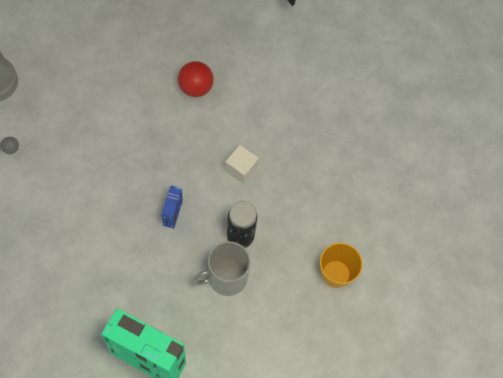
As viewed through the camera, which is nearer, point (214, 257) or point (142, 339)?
point (142, 339)

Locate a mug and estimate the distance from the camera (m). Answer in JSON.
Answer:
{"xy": [226, 268], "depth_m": 1.856}

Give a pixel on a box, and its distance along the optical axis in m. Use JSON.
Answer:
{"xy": [144, 346], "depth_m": 1.590}

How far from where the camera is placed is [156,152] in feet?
6.413

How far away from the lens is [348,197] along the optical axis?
1.936 meters

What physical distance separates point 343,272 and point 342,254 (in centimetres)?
4.5

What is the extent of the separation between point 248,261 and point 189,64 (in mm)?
498

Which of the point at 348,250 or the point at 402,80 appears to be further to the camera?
the point at 402,80

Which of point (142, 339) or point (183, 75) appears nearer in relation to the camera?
point (142, 339)

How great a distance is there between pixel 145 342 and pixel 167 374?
79 millimetres

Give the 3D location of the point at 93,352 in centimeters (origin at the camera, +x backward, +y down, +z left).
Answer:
(-177.9, 33.9, 32.8)

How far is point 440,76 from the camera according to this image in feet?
6.772

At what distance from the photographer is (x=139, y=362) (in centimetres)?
167.2

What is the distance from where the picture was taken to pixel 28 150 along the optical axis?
1941 mm

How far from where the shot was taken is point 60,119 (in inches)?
77.73

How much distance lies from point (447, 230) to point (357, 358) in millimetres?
361

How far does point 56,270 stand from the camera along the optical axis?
6.038ft

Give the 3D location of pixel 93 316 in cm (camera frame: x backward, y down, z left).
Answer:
(-180.7, 26.8, 33.5)

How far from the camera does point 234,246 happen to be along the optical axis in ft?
5.841
